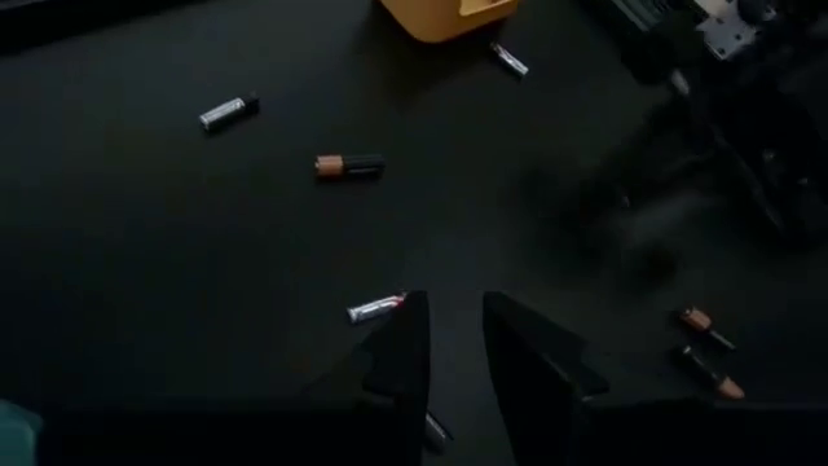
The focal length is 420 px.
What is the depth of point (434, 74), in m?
0.372
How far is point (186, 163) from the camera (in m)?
0.277
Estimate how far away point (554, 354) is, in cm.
7.0
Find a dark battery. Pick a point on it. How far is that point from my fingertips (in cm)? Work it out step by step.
Where the fingertips would meet: pixel (455, 310), depth ~ 11.0 cm
Dark battery: pixel (234, 110), depth ~ 29.5 cm
Forward = object depth - fingertip depth = 29.5 - 11.0 = 18.5 cm
Right of the fingertips ~ -13.9 cm
Down from the fingertips ~ -10.8 cm
Distance = sqrt(forward**2 + right**2 + down**2) = sqrt(18.5**2 + (-13.9)**2 + (-10.8)**2) = 25.5 cm
